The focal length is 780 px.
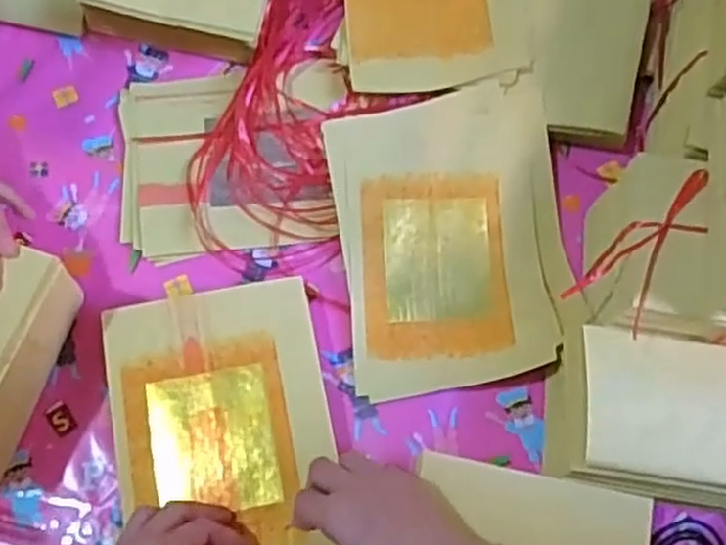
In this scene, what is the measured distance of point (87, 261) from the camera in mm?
654

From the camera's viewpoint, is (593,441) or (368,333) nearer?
(593,441)

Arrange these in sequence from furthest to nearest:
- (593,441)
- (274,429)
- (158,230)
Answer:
1. (158,230)
2. (274,429)
3. (593,441)

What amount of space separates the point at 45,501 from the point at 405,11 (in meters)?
0.52

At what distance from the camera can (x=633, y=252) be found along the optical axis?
22.41 inches

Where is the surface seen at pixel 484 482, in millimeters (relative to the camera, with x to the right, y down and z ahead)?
(85, 147, 545)

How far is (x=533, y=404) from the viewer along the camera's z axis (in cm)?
63.1

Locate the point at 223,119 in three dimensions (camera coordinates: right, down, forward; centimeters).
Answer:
(-12.4, -13.5, 69.4)

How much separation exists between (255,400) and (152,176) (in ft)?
0.73

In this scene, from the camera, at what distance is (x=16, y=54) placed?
28.09 inches

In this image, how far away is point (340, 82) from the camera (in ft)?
2.35

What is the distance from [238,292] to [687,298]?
1.083 feet

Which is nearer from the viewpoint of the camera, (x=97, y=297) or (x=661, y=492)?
(x=661, y=492)

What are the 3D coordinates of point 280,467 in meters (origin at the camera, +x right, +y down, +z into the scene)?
(-0.062, 0.145, 0.577)

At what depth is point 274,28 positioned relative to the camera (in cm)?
71.2

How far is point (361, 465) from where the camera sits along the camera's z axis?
0.53m

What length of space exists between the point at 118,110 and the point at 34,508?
0.34m

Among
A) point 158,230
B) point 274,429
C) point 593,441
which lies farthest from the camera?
point 158,230

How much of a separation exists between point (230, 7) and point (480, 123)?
236 mm

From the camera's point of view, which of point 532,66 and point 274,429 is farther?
point 532,66

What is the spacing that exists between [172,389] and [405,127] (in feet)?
0.95

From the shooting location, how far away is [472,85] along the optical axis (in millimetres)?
684

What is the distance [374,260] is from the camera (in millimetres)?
650
